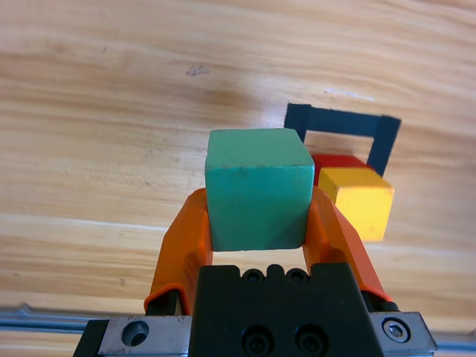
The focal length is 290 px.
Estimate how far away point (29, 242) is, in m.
0.279
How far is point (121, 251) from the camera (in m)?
0.288
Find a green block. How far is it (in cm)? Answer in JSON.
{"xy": [258, 169], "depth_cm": 10.2}
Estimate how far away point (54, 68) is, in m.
0.224
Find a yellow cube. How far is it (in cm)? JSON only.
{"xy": [362, 196], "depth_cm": 19.1}
